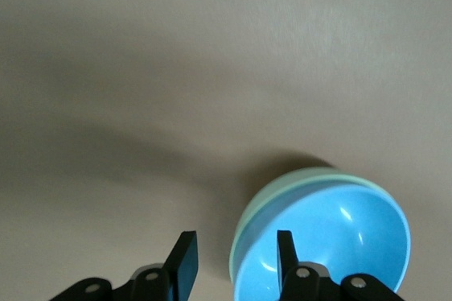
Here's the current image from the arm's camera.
Is the blue bowl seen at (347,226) left or right of the robot hand? -> right
How far away from the viewer does the blue bowl sit? Roughly is fine. Don't use digits. -> twenty-six centimetres
